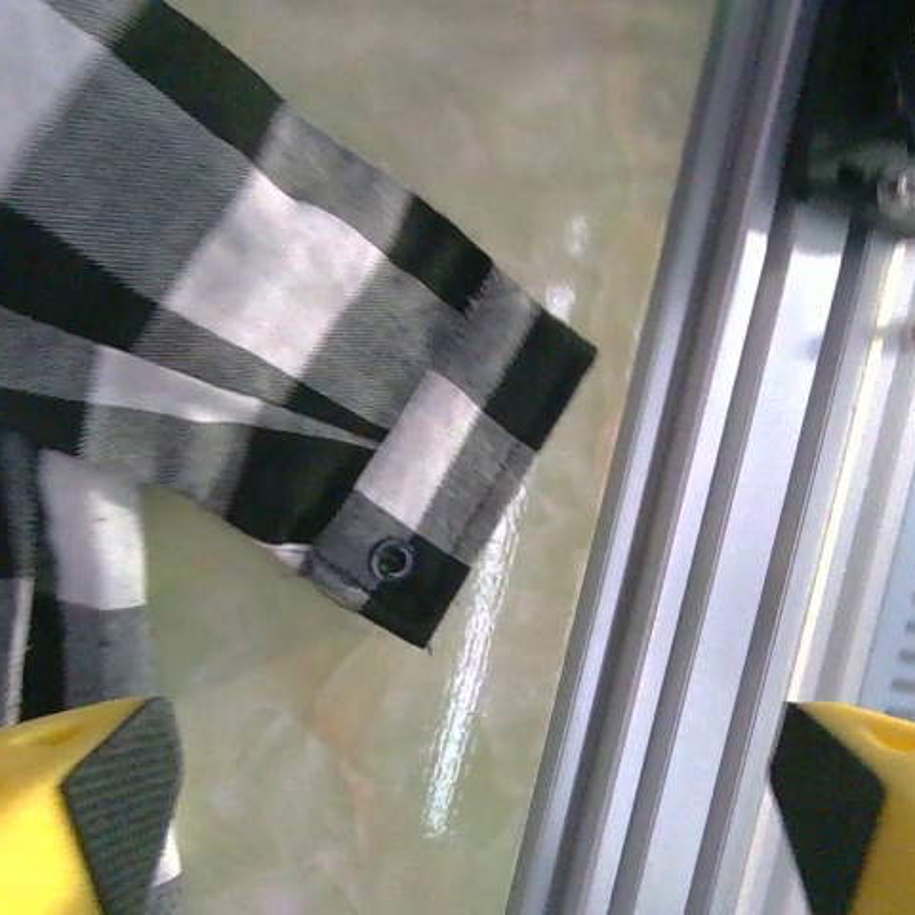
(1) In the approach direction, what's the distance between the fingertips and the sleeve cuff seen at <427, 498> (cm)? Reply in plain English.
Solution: For the fingertips to be even with the sleeve cuff seen at <427, 498>, the arm must advance 11 cm.
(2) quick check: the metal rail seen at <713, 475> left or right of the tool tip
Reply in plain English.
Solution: Relative to the gripper, the metal rail seen at <713, 475> is on the right.
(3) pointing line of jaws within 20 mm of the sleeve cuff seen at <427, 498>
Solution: nope
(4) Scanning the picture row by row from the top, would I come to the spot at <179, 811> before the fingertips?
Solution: Nope.
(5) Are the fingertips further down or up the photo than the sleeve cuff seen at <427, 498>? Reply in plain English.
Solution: The fingertips are further down in the photo.
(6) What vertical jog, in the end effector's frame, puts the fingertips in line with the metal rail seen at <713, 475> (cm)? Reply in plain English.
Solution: The up/down offset of the metal rail seen at <713, 475> from the tool axis, in the tool frame, is 5 cm down.
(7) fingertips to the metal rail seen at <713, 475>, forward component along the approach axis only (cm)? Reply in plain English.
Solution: Depth-wise, along the approach, the metal rail seen at <713, 475> lies in front of the fingers by 14 cm.
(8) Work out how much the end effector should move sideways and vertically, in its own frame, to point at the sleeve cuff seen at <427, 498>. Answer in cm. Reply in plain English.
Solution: To line the gripper up with the sleeve cuff seen at <427, 498> in its own frame, it should move 1 cm to the left and 4 cm down.
